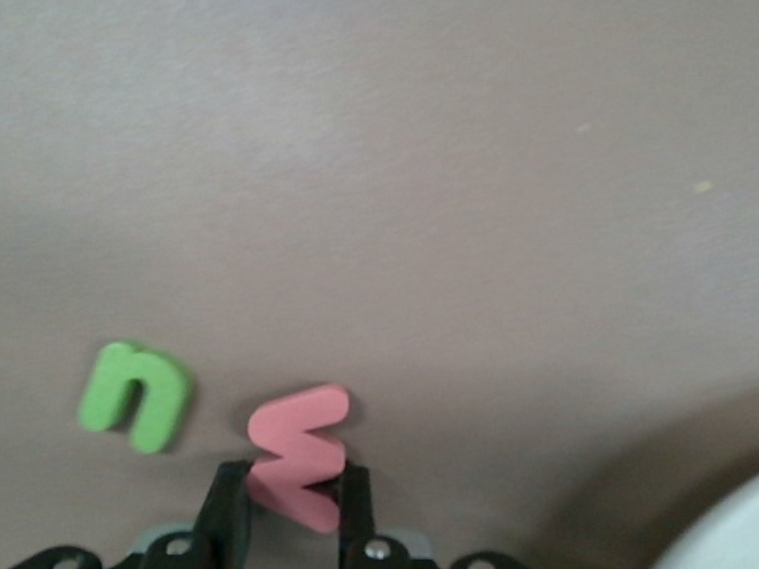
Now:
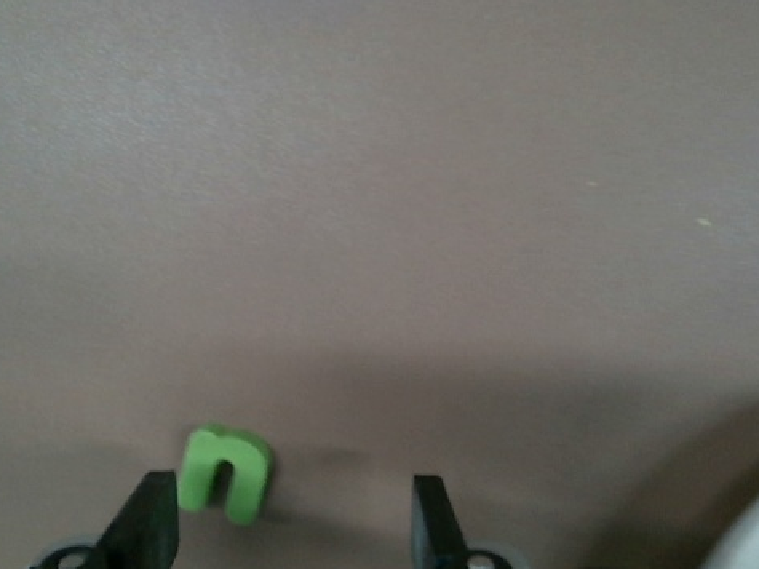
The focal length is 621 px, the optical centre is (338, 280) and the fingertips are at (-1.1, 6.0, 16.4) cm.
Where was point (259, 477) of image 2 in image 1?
[173, 403]
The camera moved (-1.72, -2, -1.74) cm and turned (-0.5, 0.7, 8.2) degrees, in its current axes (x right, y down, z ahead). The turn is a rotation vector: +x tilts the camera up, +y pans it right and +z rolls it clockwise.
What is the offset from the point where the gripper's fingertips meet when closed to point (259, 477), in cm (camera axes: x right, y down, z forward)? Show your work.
Match in image 1: (173, 403)
Lens distortion: small
Corrected for the turn = (173, 403) rotated by (0.5, -0.7, -8.2) degrees = (184, 421)
Shift in x = 184 - 259 = -75 px
Pixels from centre = 184 - 338 = -154 px
Depth = (focal length × move right - pixels from centre × move ahead) / shift = (621 × (-1.72) - (-154) × (-1.74)) / (-75) = (-1068.12 - 267.96) / (-75) = -1336.08 / (-75) = 17.8 cm
Right of the camera = (x - centre x) × depth / focal length = (259 - 338) × 17.8 / 621 = -2.3 cm
Down from the camera = (y - centre y) × depth / focal length = (477 - 280) × 17.8 / 621 = 5.6 cm
Offset = (right, down, depth) - fingertips = (-2.3, 5.6, 17.8) - (-1.1, 6.0, 16.4) = (-1.2, -0.4, 1.4) cm
Between the fingers? no
